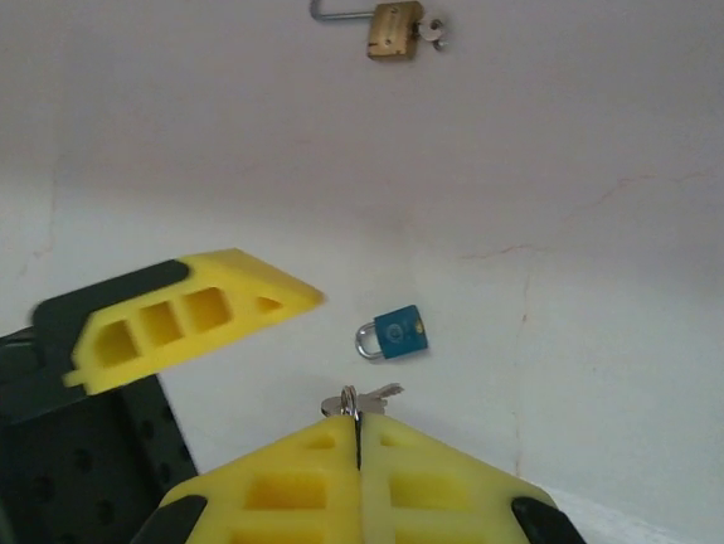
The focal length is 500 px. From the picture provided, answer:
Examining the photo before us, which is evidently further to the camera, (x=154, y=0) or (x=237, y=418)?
(x=154, y=0)

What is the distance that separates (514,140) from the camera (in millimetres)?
246

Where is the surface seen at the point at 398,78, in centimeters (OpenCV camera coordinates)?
(2.1, -11.0, 28.0)

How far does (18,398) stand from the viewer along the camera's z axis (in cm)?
11.7

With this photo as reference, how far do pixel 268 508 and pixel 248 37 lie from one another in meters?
0.340

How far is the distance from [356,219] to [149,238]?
0.658ft

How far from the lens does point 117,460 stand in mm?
149

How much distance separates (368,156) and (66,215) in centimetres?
34.0

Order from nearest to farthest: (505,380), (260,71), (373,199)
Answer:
(505,380)
(373,199)
(260,71)

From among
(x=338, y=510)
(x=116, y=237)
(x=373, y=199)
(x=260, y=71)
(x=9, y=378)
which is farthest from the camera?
(x=116, y=237)

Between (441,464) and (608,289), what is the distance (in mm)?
183

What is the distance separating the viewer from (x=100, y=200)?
1.434ft

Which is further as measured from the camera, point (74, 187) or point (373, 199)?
point (74, 187)

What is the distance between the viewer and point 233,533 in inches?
2.29

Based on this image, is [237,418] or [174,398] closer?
[237,418]

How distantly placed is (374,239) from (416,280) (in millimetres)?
35

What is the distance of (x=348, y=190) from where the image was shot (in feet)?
0.978

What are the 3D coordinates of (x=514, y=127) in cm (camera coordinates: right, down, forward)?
(7.6, -7.2, 24.6)

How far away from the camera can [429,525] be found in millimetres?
59

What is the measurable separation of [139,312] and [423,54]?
0.715ft

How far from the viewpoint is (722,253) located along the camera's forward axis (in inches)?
7.99

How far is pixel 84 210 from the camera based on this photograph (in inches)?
17.75

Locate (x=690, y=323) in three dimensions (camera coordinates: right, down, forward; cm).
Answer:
(13.8, 2.1, 20.9)
